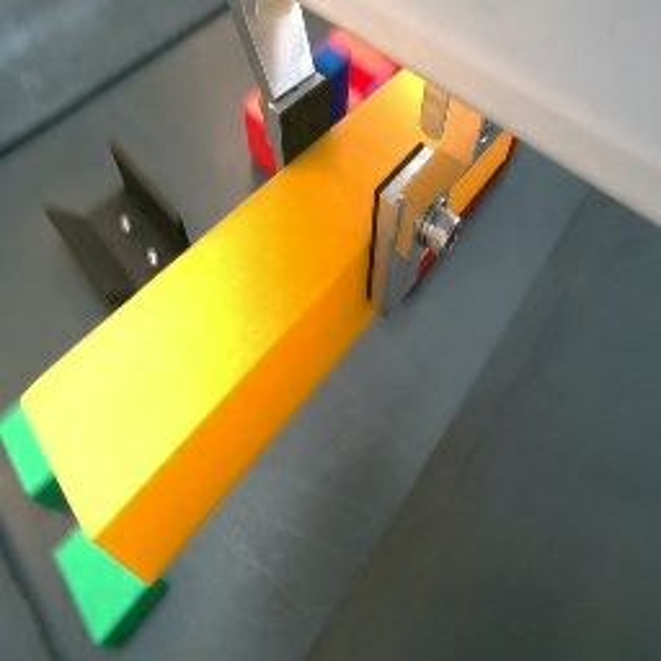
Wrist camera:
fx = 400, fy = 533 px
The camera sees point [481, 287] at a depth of 41.3 cm.
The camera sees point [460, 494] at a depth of 28.6 cm.
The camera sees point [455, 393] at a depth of 36.5 cm.
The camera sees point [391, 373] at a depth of 37.3 cm.
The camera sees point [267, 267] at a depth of 12.3 cm.
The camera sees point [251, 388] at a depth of 11.2 cm.
